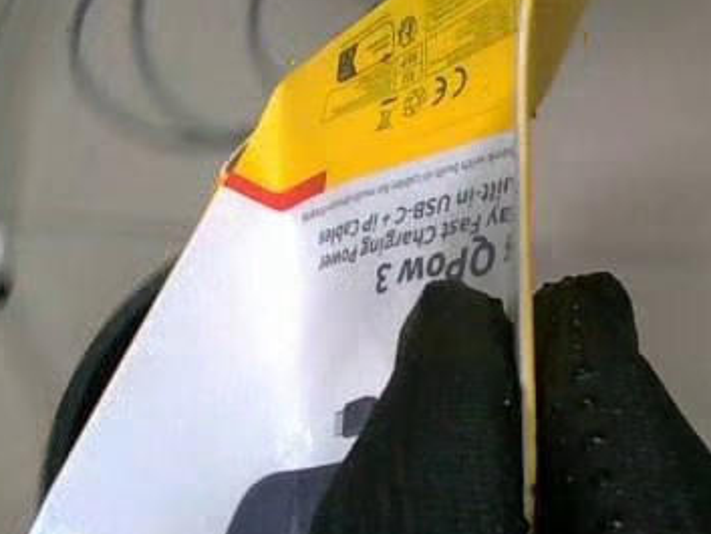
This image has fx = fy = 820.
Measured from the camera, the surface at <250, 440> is 0.140 metres away.
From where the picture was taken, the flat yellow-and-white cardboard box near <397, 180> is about 0.140 metres away.
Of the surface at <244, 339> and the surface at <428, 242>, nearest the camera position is the surface at <428, 242>.
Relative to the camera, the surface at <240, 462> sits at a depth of 0.138 metres.
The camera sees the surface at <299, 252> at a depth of 0.158 metres.
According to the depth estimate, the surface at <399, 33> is 0.154 metres from the camera.
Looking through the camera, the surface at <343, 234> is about 0.148 metres away.
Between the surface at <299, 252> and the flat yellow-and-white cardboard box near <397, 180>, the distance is 0.028 metres.
